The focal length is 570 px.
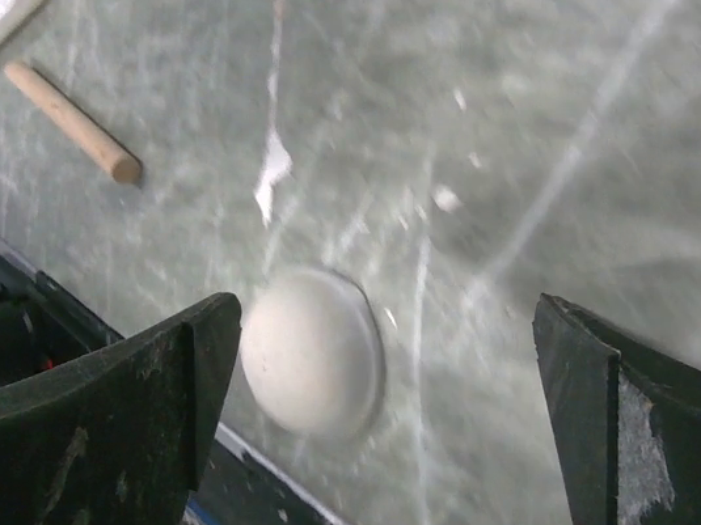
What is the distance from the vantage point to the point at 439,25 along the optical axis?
0.158 m

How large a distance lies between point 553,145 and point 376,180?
0.062 m

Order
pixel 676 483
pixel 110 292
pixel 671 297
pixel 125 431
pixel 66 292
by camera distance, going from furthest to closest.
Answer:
pixel 66 292
pixel 110 292
pixel 671 297
pixel 125 431
pixel 676 483

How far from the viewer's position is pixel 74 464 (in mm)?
84

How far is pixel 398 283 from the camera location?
7.31 inches

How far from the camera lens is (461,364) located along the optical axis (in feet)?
0.566

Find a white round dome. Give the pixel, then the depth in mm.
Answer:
(312, 351), 205 mm

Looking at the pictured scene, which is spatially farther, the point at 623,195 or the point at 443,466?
the point at 443,466

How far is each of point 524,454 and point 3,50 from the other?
43.2 centimetres

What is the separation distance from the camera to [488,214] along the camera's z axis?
0.158 m

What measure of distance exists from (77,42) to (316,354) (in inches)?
9.47

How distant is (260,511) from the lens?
268mm

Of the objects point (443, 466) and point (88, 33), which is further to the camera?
point (88, 33)

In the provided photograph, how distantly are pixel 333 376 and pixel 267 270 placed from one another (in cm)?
5.5

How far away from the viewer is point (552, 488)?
15.7 centimetres

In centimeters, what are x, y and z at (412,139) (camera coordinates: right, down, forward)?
(1.9, -3.8, 17.2)

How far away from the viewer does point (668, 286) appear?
0.412ft

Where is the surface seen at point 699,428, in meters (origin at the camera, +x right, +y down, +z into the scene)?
(0.041, 0.020, 0.064)
